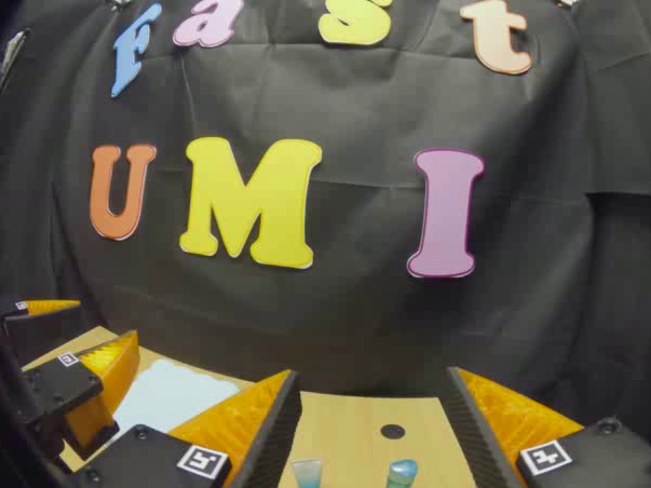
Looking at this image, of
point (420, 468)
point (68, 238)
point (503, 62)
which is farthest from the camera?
point (68, 238)

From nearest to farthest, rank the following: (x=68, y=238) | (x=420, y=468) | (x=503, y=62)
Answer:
(x=420, y=468) → (x=503, y=62) → (x=68, y=238)

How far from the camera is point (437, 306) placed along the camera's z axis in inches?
31.15

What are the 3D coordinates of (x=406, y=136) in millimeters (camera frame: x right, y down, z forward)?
(177, -275, 748)

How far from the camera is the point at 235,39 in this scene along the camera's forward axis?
2.542 ft

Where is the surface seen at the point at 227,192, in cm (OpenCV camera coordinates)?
(-23.1, -13.6, 80.2)

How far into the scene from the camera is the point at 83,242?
94.3cm

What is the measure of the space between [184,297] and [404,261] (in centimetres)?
56.2

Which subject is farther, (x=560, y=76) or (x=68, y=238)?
(x=68, y=238)

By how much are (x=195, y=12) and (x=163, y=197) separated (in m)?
0.646

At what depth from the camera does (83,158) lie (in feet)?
3.000

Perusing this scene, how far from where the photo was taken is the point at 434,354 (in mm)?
809

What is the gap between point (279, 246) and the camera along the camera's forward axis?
795 mm

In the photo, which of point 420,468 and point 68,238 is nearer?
point 420,468

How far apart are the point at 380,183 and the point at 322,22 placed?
0.511 m

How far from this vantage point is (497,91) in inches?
27.94

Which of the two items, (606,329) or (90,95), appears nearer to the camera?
(606,329)

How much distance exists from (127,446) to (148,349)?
102.2 cm

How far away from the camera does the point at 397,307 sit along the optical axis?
0.792 m

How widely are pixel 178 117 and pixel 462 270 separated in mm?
829

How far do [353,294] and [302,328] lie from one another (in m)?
0.156

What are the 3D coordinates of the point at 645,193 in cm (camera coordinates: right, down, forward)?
(74.3, -14.1, 57.4)

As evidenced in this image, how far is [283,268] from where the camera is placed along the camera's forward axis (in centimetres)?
80.4
